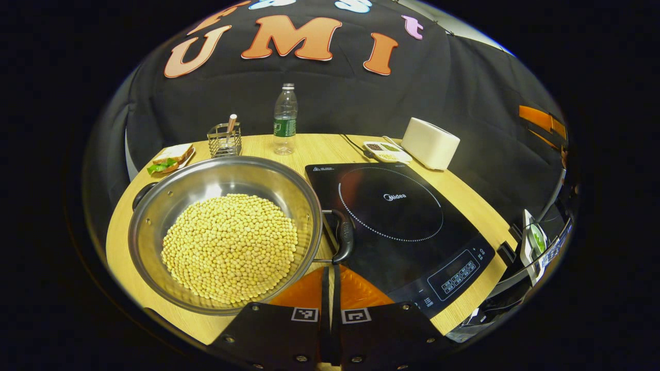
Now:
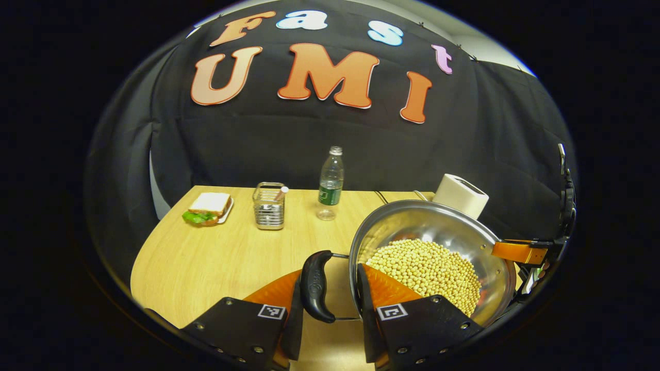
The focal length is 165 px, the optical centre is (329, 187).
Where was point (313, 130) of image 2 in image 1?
[274, 81]
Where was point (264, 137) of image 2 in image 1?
[228, 93]
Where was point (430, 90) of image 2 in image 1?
[396, 48]
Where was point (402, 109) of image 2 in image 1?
[366, 62]
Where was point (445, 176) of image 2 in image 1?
[412, 119]
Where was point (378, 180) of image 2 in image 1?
[343, 124]
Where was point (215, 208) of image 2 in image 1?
[176, 155]
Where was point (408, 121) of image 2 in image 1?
[372, 72]
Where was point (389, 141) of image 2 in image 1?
[352, 89]
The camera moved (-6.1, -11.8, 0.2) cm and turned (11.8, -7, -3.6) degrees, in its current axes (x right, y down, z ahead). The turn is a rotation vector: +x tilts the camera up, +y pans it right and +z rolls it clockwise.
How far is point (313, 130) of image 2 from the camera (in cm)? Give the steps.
Same point in image 1: (274, 81)
Lens distortion: too large to triangulate
Estimated depth ~ 61.2 cm
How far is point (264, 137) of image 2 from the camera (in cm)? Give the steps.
Same point in image 1: (228, 93)
Lens distortion: too large to triangulate
Estimated depth ~ 59.0 cm
